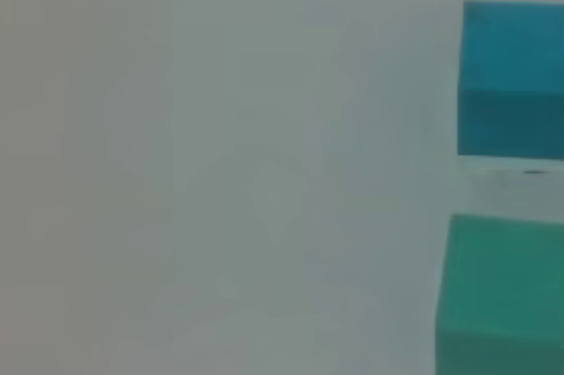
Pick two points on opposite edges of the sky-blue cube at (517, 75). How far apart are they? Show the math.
True span ≈ 5.4 cm
Endpoints: (517, 3), (517, 156)
Apparent span = 156 − 3 = 153 px
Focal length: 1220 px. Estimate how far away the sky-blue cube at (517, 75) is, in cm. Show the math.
Distance from the camera = focal length × true span / apparent span = 1220 × 5.4 / 153 = 43.1 cm
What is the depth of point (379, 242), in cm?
42.0
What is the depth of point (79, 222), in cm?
42.5
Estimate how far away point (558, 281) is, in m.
0.371
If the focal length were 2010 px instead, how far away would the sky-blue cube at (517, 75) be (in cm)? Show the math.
Distance from the camera = focal length × true span / apparent span = 2010 × 5.4 / 153 = 70.9 cm
